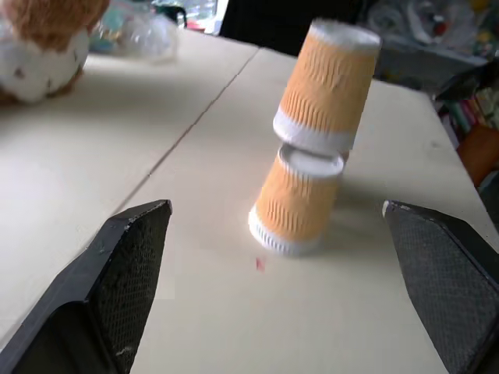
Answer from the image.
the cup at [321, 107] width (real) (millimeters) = 58
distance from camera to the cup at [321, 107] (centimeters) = 22.1
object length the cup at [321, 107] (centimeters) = 9.4
